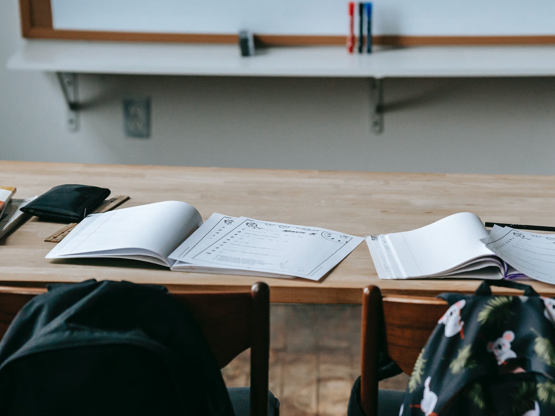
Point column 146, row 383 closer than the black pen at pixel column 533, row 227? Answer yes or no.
Yes.
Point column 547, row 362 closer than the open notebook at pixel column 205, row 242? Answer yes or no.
Yes.
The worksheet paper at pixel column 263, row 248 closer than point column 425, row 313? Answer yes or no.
No.
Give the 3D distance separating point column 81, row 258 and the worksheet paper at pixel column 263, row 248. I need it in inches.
approx 9.7 in
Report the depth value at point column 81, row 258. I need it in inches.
Maybe 49.4 in.
